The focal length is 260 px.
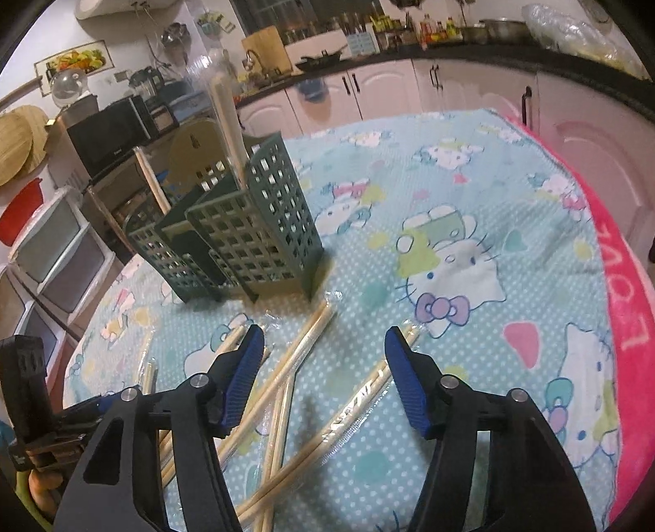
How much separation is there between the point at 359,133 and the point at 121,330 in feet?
1.868

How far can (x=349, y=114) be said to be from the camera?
4.639 ft

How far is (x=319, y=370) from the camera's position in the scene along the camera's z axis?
0.163m

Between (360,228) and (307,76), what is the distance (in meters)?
1.502

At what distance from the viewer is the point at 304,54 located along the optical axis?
59.38 inches

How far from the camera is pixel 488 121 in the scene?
1.262 ft

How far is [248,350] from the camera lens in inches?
3.92

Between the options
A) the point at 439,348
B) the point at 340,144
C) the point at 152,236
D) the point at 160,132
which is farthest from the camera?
the point at 160,132

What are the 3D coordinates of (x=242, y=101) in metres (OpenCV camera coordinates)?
(-0.566, -1.105, 1.379)

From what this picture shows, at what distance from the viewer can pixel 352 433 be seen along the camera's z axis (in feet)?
0.410

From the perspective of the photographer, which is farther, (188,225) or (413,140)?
(413,140)

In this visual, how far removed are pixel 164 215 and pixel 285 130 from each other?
1.600 metres

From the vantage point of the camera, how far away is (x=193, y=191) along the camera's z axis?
223 mm

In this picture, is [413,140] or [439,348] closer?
[439,348]

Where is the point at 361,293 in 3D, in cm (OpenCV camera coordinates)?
(2.6, 2.2, 19.7)

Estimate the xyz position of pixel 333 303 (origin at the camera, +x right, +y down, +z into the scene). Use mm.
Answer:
(5, 30, 199)

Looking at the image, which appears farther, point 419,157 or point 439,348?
point 419,157

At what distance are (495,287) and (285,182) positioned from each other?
7.05 inches

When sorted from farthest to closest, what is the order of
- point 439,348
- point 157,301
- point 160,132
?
point 160,132, point 157,301, point 439,348

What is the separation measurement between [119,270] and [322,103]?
1.444 m

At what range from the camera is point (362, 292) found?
0.651 feet

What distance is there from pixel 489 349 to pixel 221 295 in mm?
244

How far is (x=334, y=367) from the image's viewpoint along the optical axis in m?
0.160
